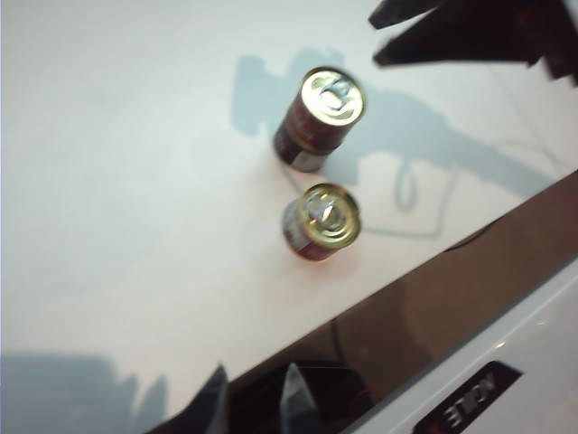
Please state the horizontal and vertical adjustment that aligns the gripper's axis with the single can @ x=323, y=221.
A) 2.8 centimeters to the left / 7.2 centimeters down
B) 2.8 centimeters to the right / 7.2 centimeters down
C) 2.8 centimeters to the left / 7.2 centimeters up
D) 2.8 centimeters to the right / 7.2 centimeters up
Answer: B)
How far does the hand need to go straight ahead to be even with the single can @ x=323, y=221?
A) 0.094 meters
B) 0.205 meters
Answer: B)
